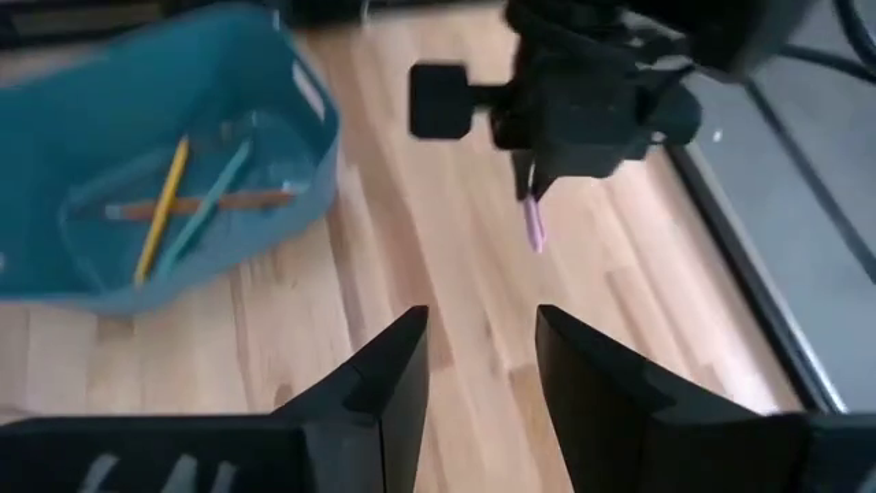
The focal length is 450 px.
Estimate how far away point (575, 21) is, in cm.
24.1
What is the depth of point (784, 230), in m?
1.674
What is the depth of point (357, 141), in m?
0.505
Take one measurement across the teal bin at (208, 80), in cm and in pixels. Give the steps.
True size ~ 20.4 cm
Edges: (104, 50), (201, 281)
Apparent size = sqrt((201 - 104)**2 + (281 - 50)**2) = 251 px
